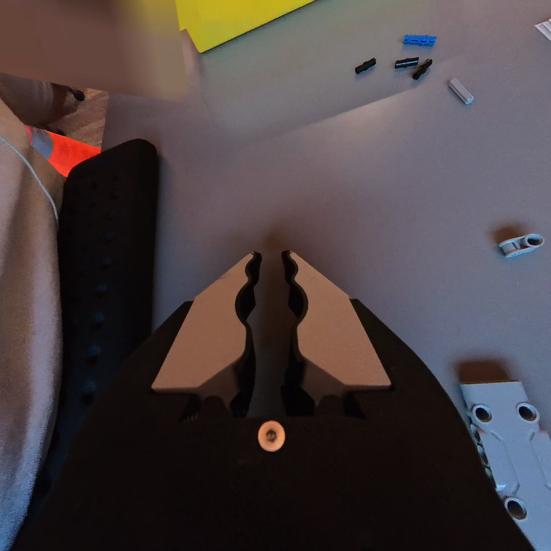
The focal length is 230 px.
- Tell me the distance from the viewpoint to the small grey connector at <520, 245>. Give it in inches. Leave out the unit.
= 4.7
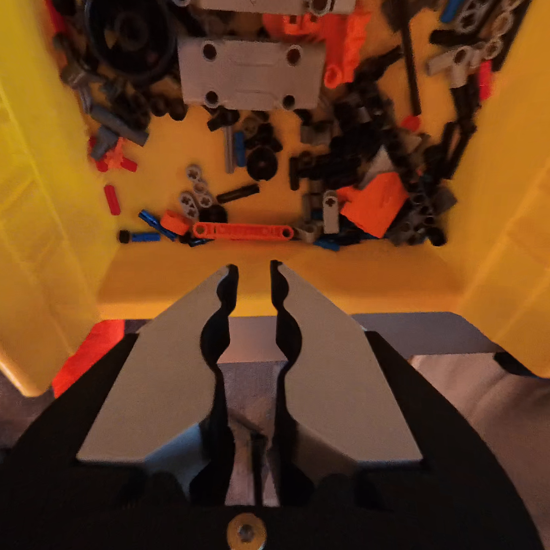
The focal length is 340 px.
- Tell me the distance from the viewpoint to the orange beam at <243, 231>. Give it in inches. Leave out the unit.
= 7.5
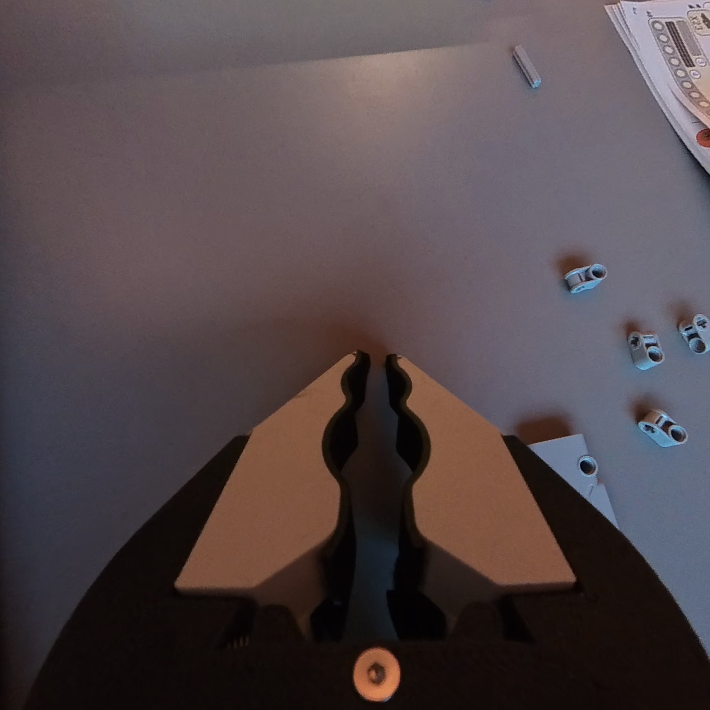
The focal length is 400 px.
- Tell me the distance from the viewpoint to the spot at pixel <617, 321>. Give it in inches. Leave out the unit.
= 6.5
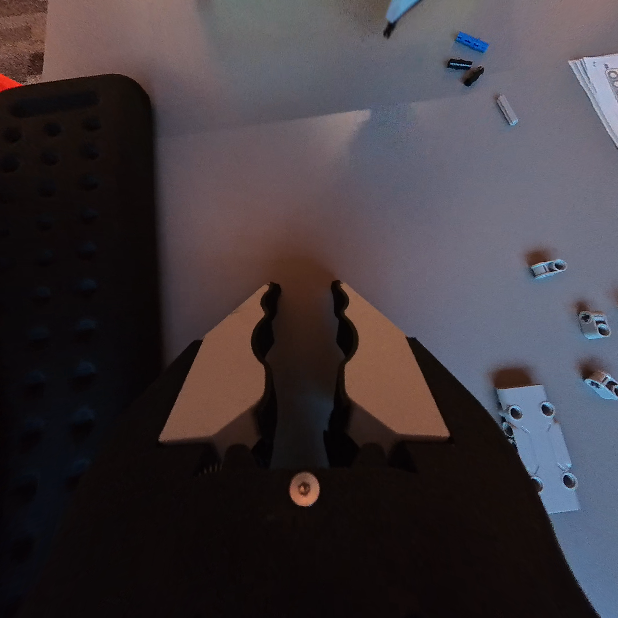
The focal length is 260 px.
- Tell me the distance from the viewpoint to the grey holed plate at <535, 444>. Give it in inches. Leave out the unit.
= 5.0
